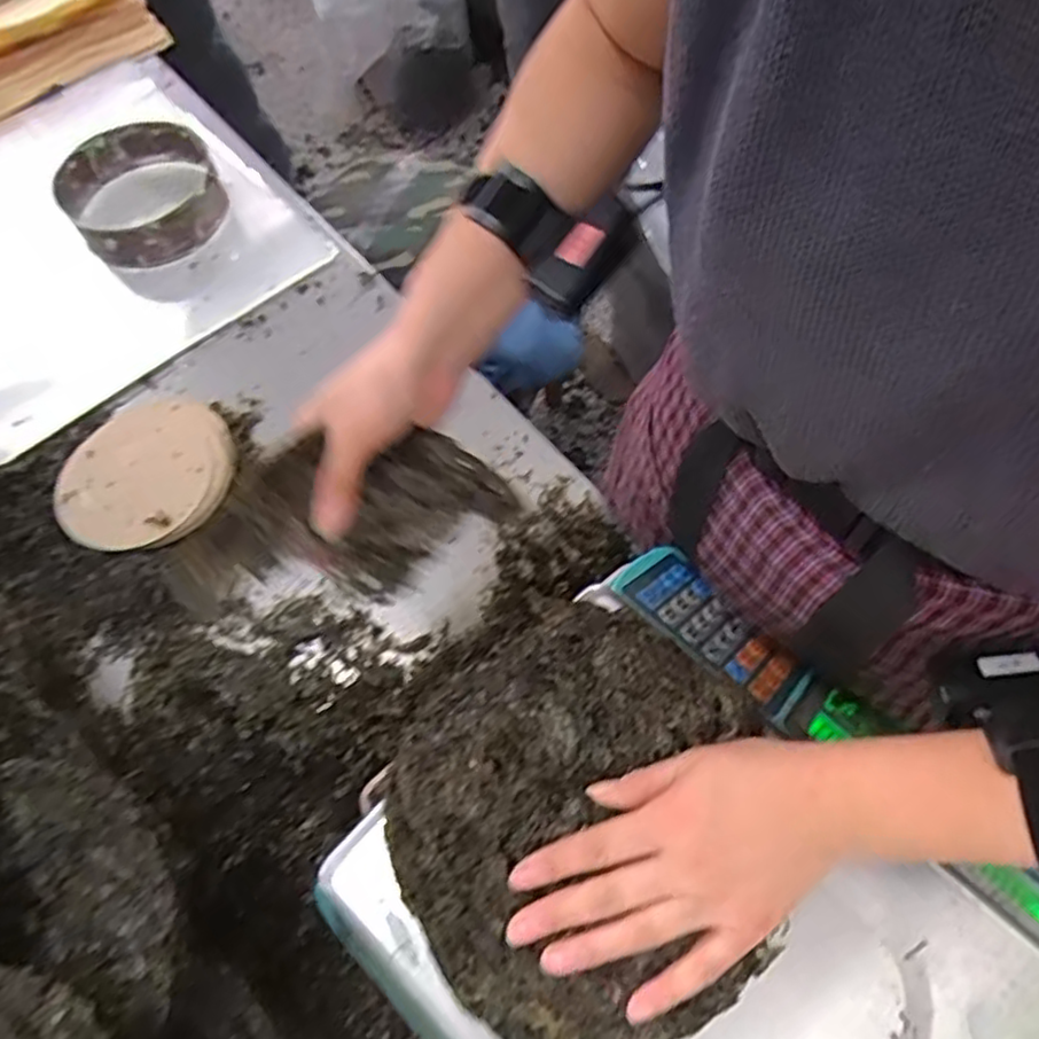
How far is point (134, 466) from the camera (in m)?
0.680
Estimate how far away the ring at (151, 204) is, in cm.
85.3
